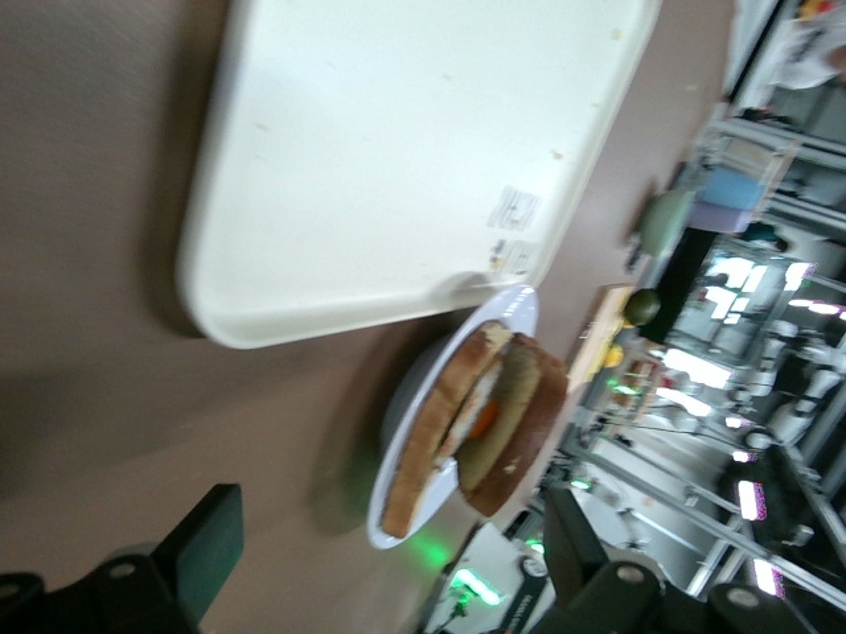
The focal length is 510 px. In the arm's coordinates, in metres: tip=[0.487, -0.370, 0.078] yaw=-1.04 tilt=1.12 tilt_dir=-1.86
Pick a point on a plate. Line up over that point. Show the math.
Plate: at (512, 307)
Going straight down, the gripper lands at: (213, 391)
Error right in the picture ~ 0.205 m
Error up in the picture ~ -0.102 m, after correcting for the viewing angle (in raw pixels, the point is above the landing spot)
Picture right, in the arm's axes = (cos(yaw), sin(yaw)) = (cos(-1.04), sin(-1.04)) = (0.506, -0.862)
Picture up, in the arm's axes = (-sin(yaw), cos(yaw)) = (0.862, 0.506)
Move = error right * picture right + error up * picture up = 0.205 * (0.506, -0.862) + (-0.102) * (0.862, 0.506) = (0.016, -0.228) m
New position = tip + move = (0.487, -0.370) + (0.016, -0.228) = (0.503, -0.598) m
Distance to move = sqrt(0.016**2 + (-0.228)**2) = 0.229 m
Already lined up (within 0.02 m)? 0.229 >= 0.02, so no
